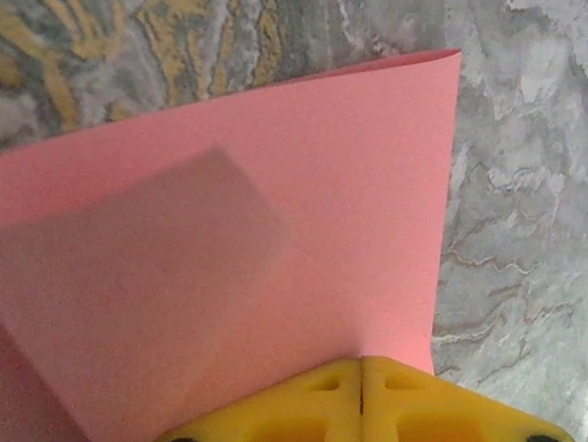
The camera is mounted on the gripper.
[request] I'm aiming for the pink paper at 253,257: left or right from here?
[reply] Left
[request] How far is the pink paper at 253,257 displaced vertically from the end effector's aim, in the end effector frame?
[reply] Up by 3.5 centimeters
